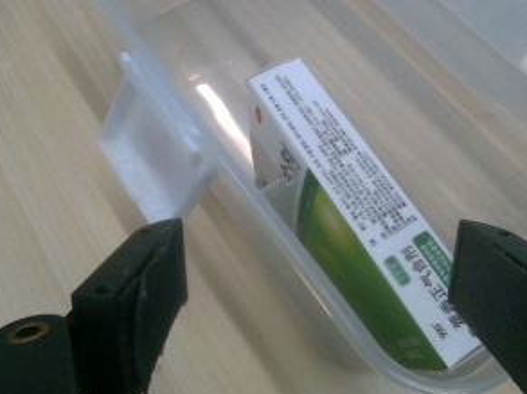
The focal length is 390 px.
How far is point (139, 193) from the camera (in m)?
0.196
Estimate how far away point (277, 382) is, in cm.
21.8
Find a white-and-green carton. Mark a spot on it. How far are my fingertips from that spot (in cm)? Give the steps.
Where the fingertips would meet: at (312, 238), depth ≈ 11.2 cm
White-and-green carton: at (367, 238), depth ≈ 14.6 cm
Ahead = object depth − fingertip depth = 14.6 − 11.2 = 3.4 cm
Right of the fingertips ≈ 2.3 cm
Down from the fingertips ≈ 0.2 cm
Distance = √(ahead² + right² + down²) = √(3.4² + 2.3² + 0.2²) = 4.1 cm
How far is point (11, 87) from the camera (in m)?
0.285
